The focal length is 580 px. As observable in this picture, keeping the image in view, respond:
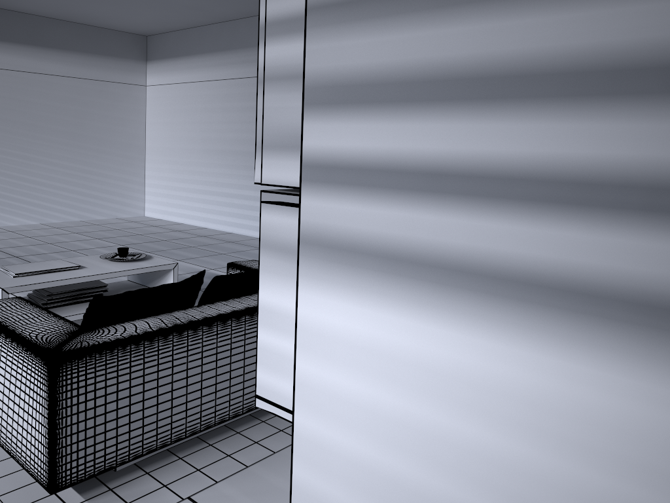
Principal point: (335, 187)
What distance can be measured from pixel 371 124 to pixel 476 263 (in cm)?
20

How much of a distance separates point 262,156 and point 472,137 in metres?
0.55

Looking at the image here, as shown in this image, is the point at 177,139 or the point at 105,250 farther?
the point at 177,139

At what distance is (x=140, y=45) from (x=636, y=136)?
33.1ft

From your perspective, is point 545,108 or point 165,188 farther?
point 165,188

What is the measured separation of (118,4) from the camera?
7.58 metres

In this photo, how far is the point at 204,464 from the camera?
7.52ft

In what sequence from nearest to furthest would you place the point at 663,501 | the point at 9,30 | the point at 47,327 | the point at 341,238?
the point at 663,501 < the point at 341,238 < the point at 47,327 < the point at 9,30

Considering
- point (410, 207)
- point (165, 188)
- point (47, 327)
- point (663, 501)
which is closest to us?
point (663, 501)

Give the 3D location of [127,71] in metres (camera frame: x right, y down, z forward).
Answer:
(-3.43, -1.92, 9.51)

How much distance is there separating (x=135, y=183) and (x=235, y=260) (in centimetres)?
416

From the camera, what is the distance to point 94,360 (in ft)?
6.64

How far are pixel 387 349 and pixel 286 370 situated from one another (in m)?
0.43

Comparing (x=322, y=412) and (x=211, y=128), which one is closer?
(x=322, y=412)

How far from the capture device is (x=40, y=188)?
8.60 m

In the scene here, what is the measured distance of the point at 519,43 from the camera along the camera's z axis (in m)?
0.55

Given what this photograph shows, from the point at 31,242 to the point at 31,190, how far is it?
1.78m

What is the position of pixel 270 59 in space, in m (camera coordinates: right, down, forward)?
(-0.12, -0.23, 1.04)

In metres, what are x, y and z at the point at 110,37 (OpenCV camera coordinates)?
(-3.60, -2.41, 9.26)

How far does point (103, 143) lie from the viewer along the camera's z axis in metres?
9.28

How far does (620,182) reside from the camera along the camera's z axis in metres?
0.49

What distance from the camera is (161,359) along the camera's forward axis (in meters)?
2.23

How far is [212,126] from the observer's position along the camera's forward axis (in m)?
8.62
